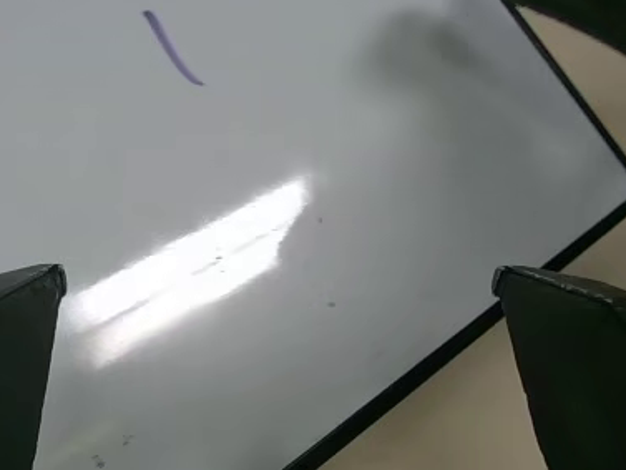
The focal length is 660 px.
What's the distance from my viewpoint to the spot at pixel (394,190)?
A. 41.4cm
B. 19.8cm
B. 19.8cm

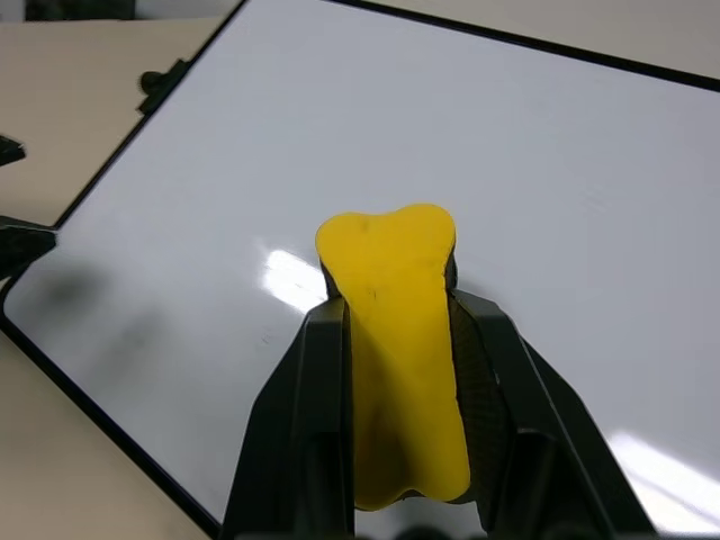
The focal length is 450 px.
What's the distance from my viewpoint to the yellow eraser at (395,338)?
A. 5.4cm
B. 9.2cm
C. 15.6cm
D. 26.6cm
B. 9.2cm

